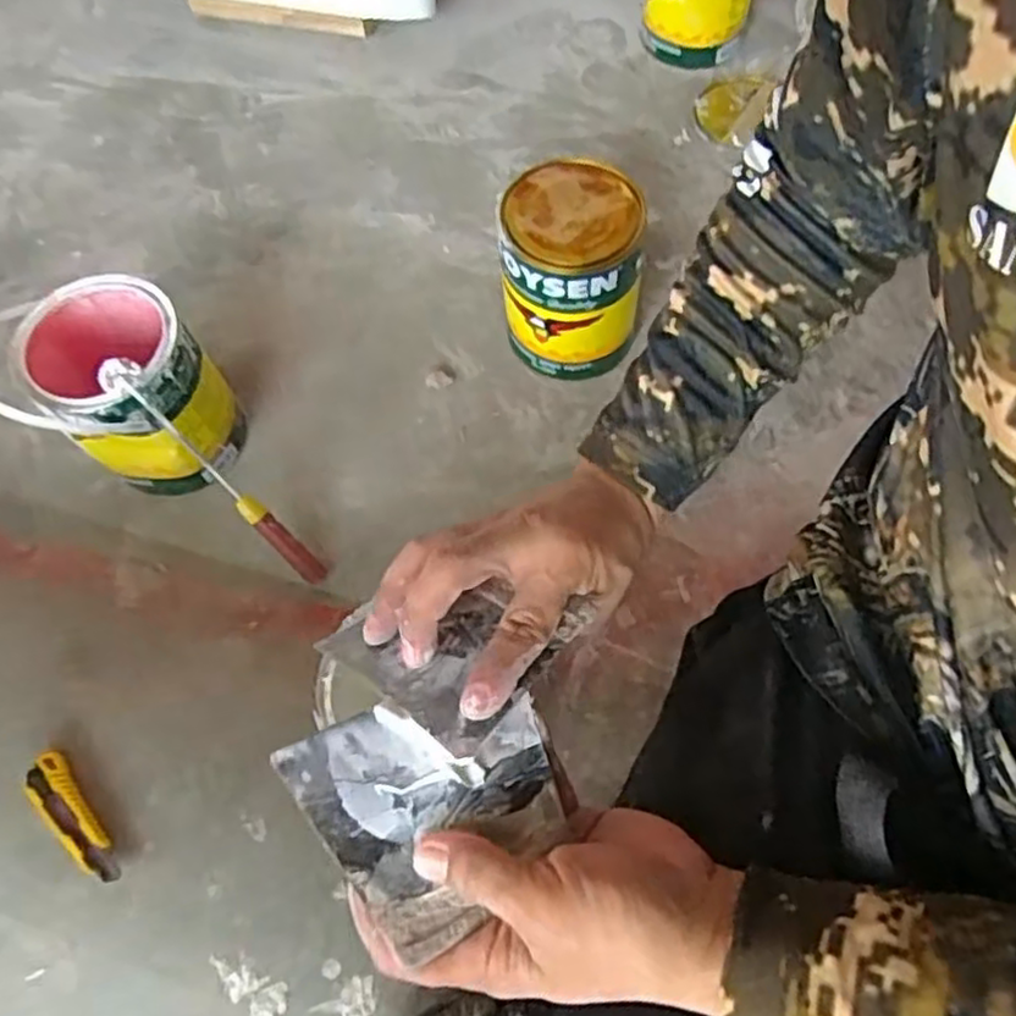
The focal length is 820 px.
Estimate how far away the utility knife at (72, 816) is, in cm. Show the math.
Opposite edges: (38, 755), (106, 883)
Real size parallel to the image plane ≈ 14.5 cm
Apparent size = sqrt((106 - 38)^2 + (883 - 755)^2) = 145 px
Depth = focal length * real size / apparent size = 820 * 14.5 / 145 = 82.0 cm
